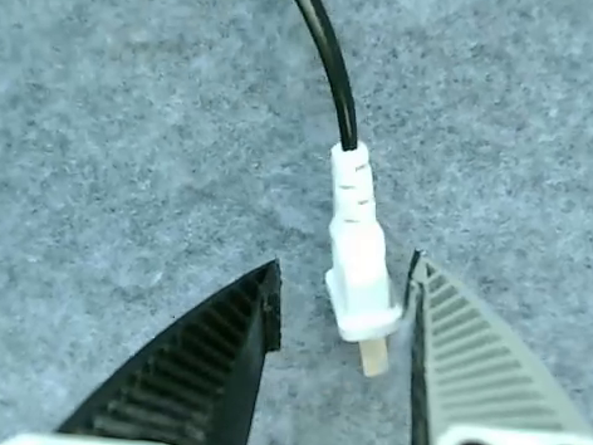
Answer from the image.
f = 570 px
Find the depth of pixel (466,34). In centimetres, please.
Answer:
11.4 centimetres
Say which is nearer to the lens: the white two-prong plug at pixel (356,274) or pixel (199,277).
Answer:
The white two-prong plug at pixel (356,274)
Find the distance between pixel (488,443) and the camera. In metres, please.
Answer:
0.077 metres
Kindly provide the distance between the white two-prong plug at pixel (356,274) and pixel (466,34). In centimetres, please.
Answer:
5.4 centimetres
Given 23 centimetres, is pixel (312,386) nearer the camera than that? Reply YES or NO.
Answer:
YES
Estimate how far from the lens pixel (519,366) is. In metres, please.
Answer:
0.093 metres
